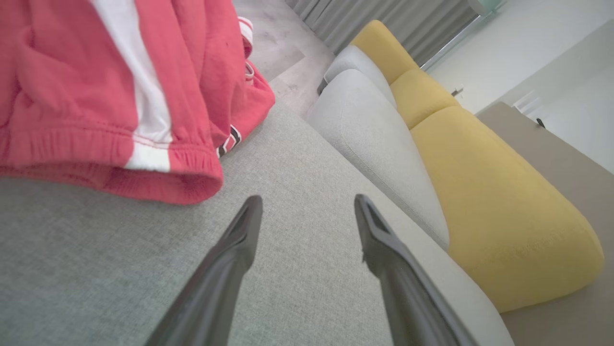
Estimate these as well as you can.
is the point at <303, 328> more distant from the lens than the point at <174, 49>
Yes
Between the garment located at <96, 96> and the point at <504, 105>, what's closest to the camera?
The garment located at <96, 96>
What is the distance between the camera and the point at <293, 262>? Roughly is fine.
20 centimetres
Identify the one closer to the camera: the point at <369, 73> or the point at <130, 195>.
The point at <130, 195>
